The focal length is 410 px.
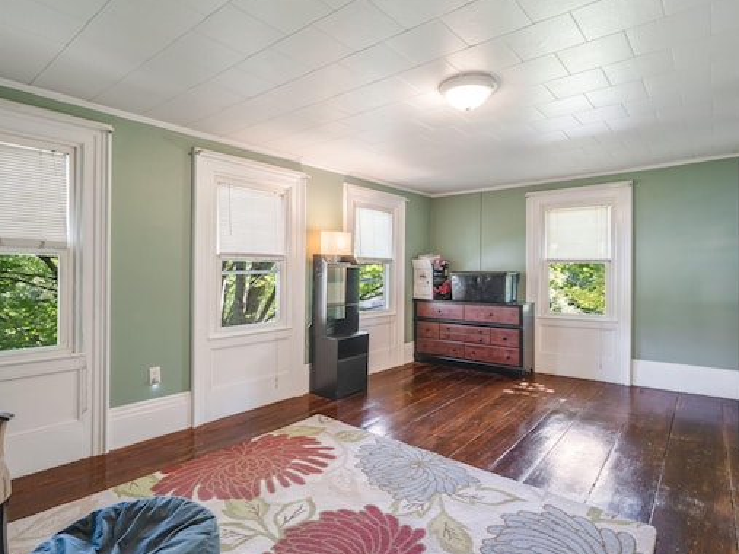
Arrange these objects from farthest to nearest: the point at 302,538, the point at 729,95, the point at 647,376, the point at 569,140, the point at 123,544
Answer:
the point at 647,376 > the point at 569,140 > the point at 729,95 > the point at 302,538 > the point at 123,544

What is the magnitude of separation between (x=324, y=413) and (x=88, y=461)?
173cm

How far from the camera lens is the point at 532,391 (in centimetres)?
435

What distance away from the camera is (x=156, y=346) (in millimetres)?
3290

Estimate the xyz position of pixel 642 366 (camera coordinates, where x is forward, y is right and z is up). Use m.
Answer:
(4.45, 3.03, -0.99)

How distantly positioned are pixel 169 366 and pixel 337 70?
2.57m

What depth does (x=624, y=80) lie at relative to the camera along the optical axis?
242 centimetres

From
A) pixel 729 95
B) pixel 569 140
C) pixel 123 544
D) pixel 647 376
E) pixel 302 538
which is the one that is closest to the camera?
pixel 123 544

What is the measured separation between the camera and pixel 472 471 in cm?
262

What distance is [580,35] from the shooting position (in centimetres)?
196

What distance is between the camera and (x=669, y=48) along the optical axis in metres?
2.06

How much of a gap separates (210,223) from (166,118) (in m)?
0.86

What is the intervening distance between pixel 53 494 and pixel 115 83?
8.04 ft

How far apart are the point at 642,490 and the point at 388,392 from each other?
7.90 feet

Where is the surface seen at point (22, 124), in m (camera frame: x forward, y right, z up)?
(2.65, -2.16, 0.95)

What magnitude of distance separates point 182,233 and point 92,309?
2.79 ft

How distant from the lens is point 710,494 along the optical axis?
7.59 ft

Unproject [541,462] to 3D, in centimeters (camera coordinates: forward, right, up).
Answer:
(274, 117, -126)

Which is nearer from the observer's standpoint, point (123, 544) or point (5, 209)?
point (123, 544)

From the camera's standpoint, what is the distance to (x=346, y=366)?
4225 mm

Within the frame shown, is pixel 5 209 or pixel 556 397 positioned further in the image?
pixel 556 397

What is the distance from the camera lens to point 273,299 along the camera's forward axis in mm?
4141

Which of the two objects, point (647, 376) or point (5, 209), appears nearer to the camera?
point (5, 209)
